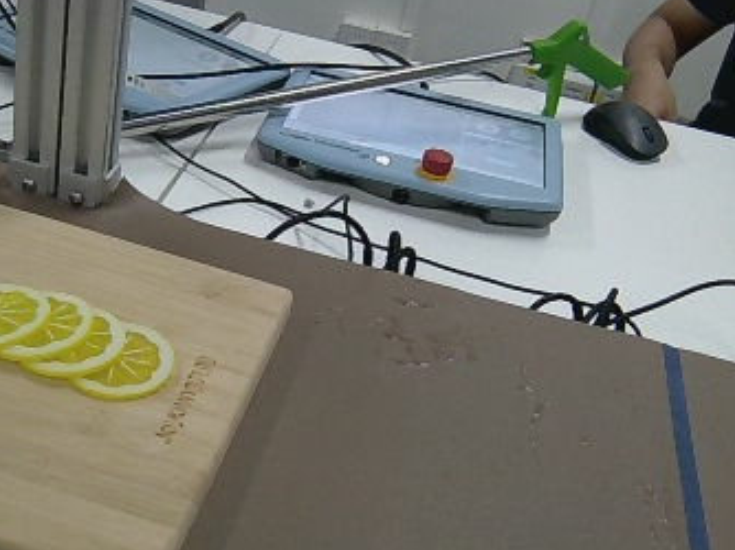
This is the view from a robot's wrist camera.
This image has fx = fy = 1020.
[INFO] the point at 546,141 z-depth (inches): 43.1
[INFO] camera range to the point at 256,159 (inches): 38.9
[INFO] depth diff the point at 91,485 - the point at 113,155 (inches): -8.0
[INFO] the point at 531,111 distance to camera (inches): 46.5
